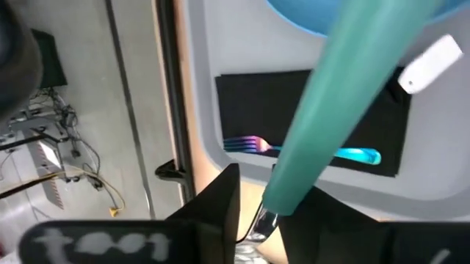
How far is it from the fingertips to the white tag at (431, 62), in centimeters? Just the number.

21.1

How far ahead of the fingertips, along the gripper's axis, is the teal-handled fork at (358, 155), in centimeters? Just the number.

15.6

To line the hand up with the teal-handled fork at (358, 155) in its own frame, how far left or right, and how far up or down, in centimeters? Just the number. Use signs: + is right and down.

(13.2, 6.3)

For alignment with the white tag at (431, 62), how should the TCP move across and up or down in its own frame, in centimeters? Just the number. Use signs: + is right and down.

(16.4, -4.4)

